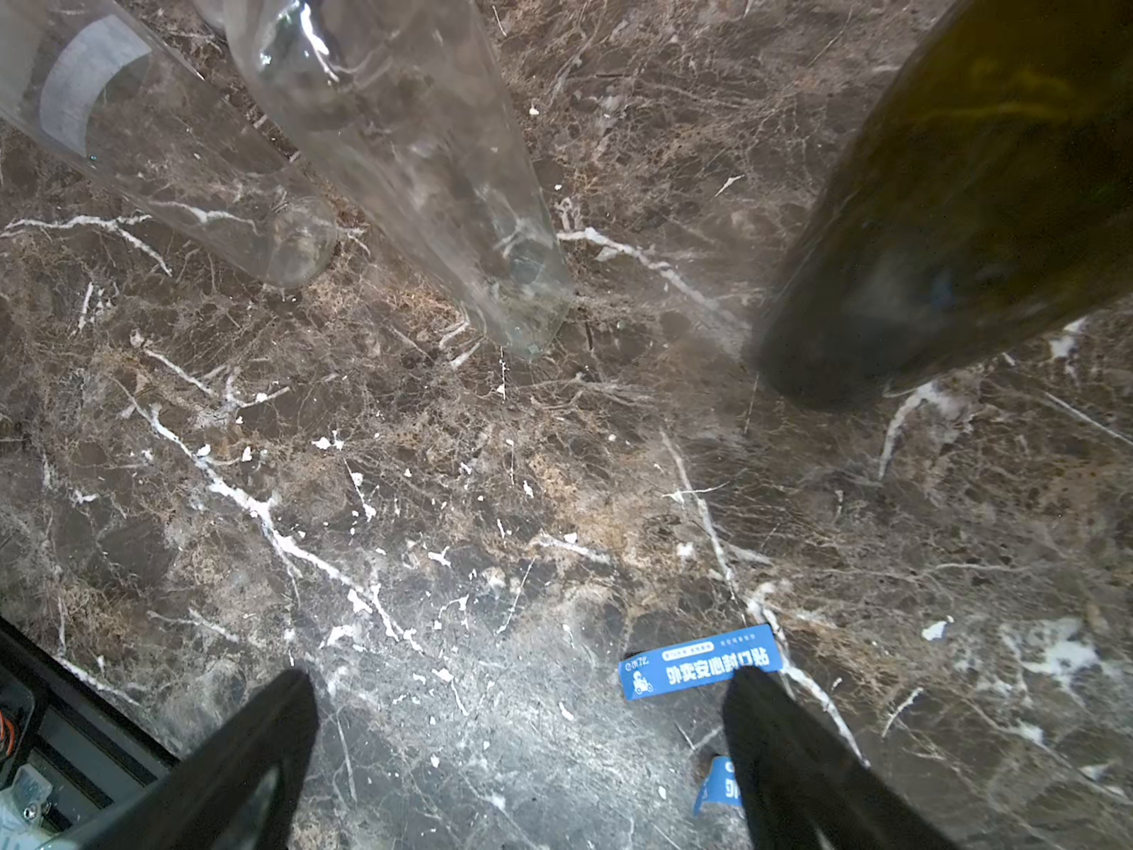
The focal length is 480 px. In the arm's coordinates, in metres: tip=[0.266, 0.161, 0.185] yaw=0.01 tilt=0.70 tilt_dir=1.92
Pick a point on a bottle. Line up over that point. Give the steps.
Bottle: pixel (1010, 196)
Where the gripper would land: (607, 584)
Offset right in the picture: about 0.099 m
Offset up in the picture: about 0.094 m
Picture right, in the arm's axes = (cos(yaw), sin(yaw)) = (cos(0.01), sin(0.01)) = (1.000, 0.010)
Picture up, in the arm's axes = (-sin(yaw), cos(yaw)) = (-0.010, 1.000)
Move = offset right * picture right + offset up * picture up = 0.099 * (1.000, 0.010) + 0.094 * (-0.010, 1.000) = (0.098, 0.095) m
Goal = tip + move = (0.266, 0.161) + (0.098, 0.095) = (0.364, 0.256) m
Length of the move = sqrt(0.098^2 + 0.095^2) = 0.136 m
Lined up to begin with (within 0.02 m)? 0.136 >= 0.02, so no
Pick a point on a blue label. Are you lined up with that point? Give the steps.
Blue label: pixel (703, 662)
Where the gripper would land: (607, 584)
Offset right in the picture: about 0.047 m
Offset up in the picture: about -0.033 m
Picture right, in the arm's axes = (cos(yaw), sin(yaw)) = (cos(0.01), sin(0.01)) = (1.000, 0.010)
Picture up, in the arm's axes = (-sin(yaw), cos(yaw)) = (-0.010, 1.000)
Move = offset right * picture right + offset up * picture up = 0.047 * (1.000, 0.010) + (-0.033) * (-0.010, 1.000) = (0.047, -0.033) m
Goal = tip + move = (0.266, 0.161) + (0.047, -0.033) = (0.313, 0.128) m
Length of the move = sqrt(0.047^2 + (-0.033)^2) = 0.057 m
Lined up (within 0.02 m)? 0.057 >= 0.02, so no
